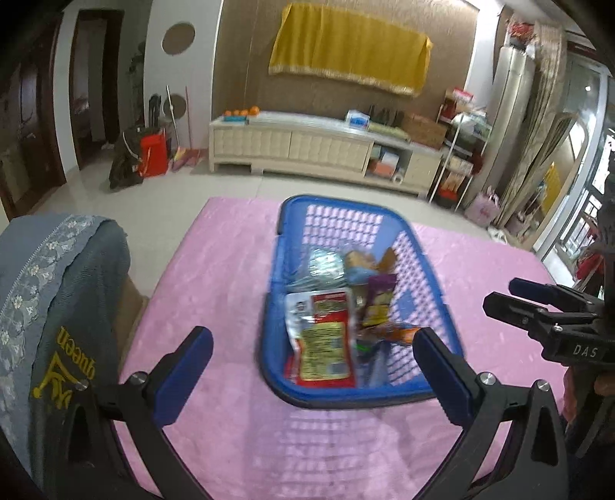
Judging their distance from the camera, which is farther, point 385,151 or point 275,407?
point 385,151

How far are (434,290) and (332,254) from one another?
137 mm

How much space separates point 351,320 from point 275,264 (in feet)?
0.373

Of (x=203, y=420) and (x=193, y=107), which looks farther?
(x=193, y=107)

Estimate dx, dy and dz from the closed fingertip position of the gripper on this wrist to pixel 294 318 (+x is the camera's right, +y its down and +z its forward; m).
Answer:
(-0.020, 0.036, 0.138)

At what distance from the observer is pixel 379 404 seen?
13.1 centimetres

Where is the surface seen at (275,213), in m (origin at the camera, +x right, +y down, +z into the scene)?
(-0.072, -0.089, 0.463)

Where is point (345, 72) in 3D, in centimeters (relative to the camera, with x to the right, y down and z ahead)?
(22.1, -120.2, 116.9)

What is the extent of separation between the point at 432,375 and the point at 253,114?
1505 millimetres

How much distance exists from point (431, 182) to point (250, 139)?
1.271 metres

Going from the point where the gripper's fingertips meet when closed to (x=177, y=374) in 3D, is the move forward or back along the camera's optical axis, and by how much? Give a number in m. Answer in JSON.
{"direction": "back", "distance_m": 0.062}

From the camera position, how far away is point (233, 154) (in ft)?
4.378

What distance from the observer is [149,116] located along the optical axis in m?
1.170

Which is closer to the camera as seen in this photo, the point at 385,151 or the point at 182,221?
the point at 182,221

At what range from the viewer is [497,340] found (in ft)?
0.999

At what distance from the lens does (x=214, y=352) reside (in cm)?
24.4

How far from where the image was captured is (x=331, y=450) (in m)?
0.179

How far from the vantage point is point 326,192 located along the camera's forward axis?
1382mm

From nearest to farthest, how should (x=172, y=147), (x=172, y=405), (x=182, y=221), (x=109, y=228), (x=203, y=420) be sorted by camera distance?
(x=172, y=405) < (x=203, y=420) < (x=109, y=228) < (x=182, y=221) < (x=172, y=147)

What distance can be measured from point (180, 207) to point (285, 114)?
35.67 inches

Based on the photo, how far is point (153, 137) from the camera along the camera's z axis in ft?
3.678

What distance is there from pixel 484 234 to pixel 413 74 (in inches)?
49.87

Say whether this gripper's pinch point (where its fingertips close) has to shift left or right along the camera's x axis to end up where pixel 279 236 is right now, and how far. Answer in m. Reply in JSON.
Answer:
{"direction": "left", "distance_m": 0.032}

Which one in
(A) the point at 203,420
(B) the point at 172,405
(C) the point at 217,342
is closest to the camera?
(B) the point at 172,405

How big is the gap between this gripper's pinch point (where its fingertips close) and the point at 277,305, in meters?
0.052

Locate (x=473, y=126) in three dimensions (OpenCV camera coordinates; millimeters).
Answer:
(1096, -885, 1120)

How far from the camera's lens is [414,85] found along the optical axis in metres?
1.194
